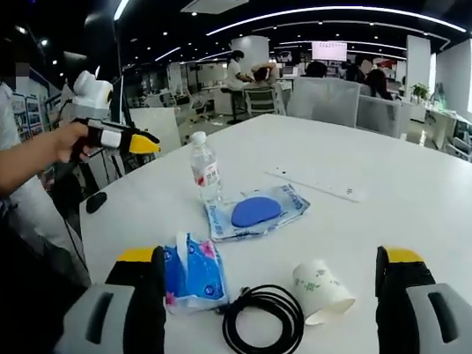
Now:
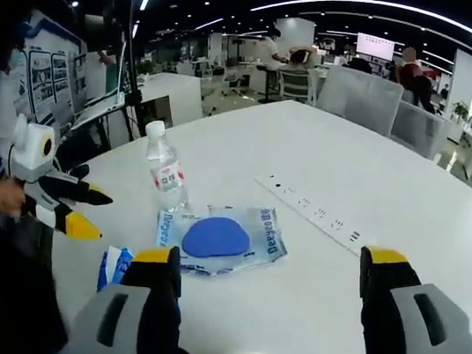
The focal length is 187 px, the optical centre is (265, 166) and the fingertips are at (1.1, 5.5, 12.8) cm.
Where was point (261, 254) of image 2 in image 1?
[292, 212]
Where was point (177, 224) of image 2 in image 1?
[222, 210]
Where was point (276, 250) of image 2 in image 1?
[302, 205]
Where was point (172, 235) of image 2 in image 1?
[220, 218]
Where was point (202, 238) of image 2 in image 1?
[246, 213]
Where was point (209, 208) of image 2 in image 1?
[242, 194]
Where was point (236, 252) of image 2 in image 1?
[274, 215]
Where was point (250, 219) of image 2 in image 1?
[275, 193]
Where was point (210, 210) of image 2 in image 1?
[244, 195]
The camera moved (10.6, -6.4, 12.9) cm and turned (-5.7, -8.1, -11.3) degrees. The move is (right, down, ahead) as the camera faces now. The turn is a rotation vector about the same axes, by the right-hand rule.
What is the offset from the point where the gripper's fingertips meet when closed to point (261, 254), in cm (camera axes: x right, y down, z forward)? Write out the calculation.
Same point in image 1: (292, 212)
Lens distortion: too large to triangulate
Depth ~ 26.8 cm
Right of the camera ~ -0.7 cm
Down from the camera ~ 13.7 cm
From the fingertips = (right, down, depth) - fingertips = (-0.7, 13.7, 26.8) - (1.1, 5.5, 12.8) = (-1.8, 8.2, 14.0) cm
Between the fingers? no
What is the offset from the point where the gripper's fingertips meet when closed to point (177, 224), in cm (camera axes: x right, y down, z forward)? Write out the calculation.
Same point in image 1: (222, 210)
Lens distortion: too large to triangulate
Depth ~ 30.9 cm
Right of the camera ~ -16.5 cm
Down from the camera ~ 10.9 cm
From the fingertips = (right, down, depth) - fingertips = (-16.5, 10.9, 30.9) - (1.1, 5.5, 12.8) = (-17.6, 5.4, 18.1) cm
Between the fingers? no
